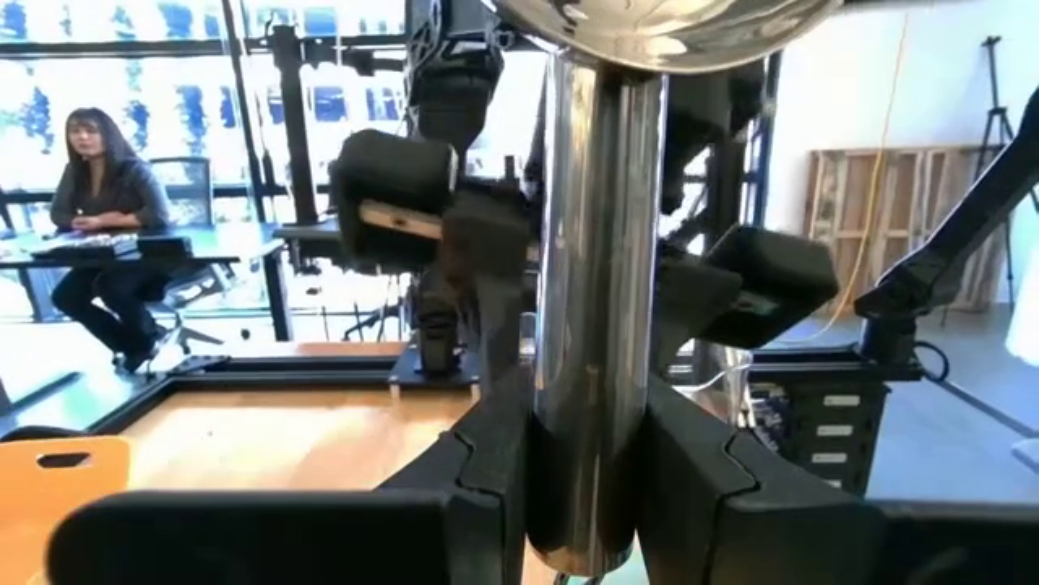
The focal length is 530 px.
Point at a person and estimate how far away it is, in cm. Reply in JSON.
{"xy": [106, 202], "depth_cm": 240.6}
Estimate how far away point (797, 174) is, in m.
3.17
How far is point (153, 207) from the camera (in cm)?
246.9
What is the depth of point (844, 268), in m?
3.28
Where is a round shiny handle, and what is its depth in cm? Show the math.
Pixel: (593, 327)
Opposite edges: (540, 314), (650, 321)
Apparent size = √((650 - 540)² + (321 - 314)²) = 110 px
Real size ≈ 1.8 cm
Distance from the camera = focal length × real size / apparent size = 530 × 1.8 / 110 = 8.7 cm
